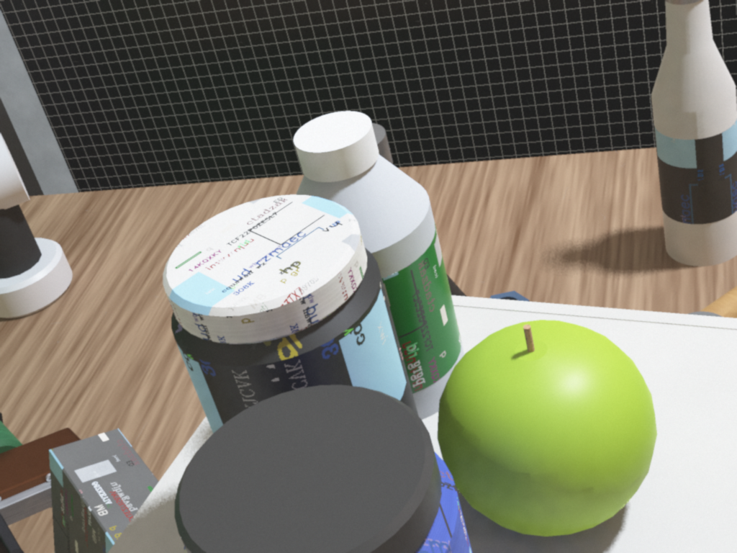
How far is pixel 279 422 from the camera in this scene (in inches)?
12.99

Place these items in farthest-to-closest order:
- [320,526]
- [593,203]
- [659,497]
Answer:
[593,203]
[659,497]
[320,526]

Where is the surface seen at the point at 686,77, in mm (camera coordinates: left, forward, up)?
(-227, 832, 142)

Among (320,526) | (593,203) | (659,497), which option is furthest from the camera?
(593,203)

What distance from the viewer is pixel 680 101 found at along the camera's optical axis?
839 mm

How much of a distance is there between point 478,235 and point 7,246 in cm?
42.4

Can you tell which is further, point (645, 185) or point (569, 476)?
point (645, 185)

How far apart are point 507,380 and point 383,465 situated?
0.092 metres

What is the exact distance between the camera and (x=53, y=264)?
107.9cm

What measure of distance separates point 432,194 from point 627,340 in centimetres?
61.0

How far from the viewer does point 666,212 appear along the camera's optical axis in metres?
0.910

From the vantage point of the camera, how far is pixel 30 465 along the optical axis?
2.309 feet

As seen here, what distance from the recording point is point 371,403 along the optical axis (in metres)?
0.328

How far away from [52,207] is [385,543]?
1025 millimetres

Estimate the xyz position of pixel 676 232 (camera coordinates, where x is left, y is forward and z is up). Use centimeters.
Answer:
(-24.0, 91.0, 3.4)

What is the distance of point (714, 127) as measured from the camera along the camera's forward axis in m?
0.845

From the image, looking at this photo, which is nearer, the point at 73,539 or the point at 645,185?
the point at 73,539

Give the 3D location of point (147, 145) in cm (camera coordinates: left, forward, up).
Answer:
(28.2, 149.1, 16.8)

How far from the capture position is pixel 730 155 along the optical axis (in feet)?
2.839

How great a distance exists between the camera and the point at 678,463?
17.03 inches

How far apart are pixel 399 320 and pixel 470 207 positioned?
0.616 meters

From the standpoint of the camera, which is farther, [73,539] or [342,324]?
[73,539]

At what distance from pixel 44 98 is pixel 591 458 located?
1.240 meters
